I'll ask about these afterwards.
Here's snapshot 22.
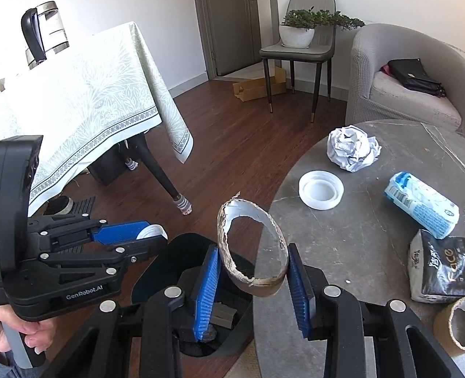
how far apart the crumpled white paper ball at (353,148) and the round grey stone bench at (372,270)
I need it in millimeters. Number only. 114
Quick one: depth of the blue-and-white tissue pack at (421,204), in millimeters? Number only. 131
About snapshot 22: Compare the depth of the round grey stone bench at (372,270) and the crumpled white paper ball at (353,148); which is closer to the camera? round grey stone bench
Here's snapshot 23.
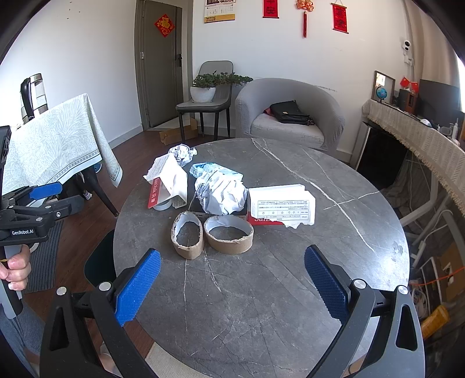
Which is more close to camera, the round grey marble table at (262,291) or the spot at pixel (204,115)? round grey marble table at (262,291)
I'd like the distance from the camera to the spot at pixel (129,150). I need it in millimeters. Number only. 1670
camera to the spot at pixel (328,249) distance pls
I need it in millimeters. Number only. 191
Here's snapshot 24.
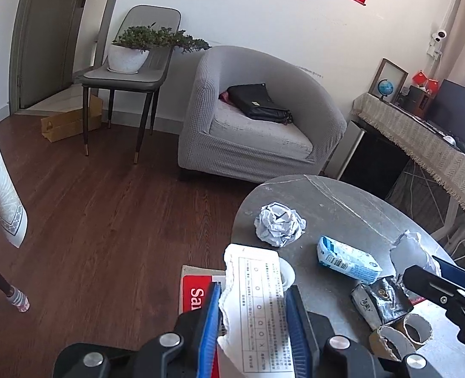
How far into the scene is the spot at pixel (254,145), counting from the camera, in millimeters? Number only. 1120
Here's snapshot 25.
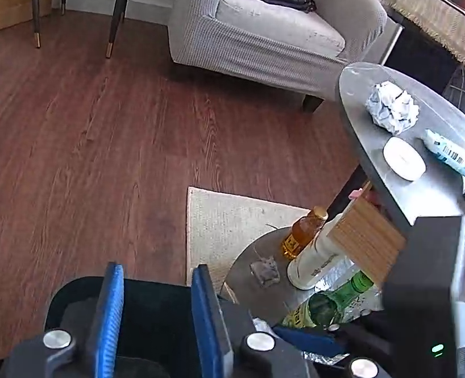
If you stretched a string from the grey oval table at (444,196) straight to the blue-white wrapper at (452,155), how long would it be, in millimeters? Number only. 46
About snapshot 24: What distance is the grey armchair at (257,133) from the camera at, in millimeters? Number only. 1107
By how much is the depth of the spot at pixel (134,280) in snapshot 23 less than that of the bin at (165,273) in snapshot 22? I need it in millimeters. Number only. 401
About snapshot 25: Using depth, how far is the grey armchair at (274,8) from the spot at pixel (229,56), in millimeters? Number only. 242
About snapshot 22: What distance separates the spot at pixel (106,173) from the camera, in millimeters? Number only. 1101
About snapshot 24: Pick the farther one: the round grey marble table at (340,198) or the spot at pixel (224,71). spot at pixel (224,71)
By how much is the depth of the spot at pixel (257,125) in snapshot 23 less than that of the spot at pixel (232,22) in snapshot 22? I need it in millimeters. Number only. 900
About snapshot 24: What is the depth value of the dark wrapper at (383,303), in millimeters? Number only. 217
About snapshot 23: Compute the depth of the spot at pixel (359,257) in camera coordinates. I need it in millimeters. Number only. 176
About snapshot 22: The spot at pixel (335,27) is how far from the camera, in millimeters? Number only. 1055
